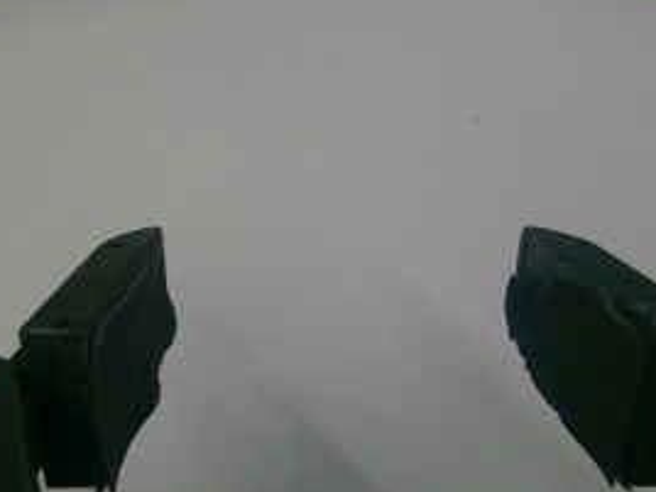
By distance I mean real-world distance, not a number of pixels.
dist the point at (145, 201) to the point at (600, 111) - 20.9 cm
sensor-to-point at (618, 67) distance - 28.3 cm
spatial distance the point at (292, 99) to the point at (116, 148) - 7.9 cm
